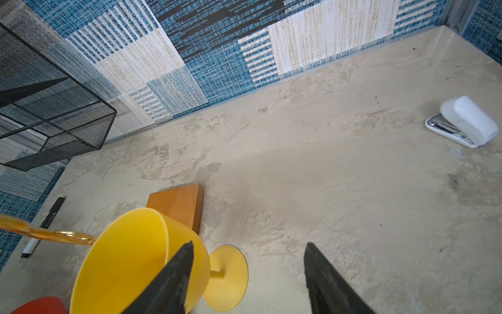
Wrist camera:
Q1. What about the white stapler, within 46 cm of the jaw tips?
A1. yep

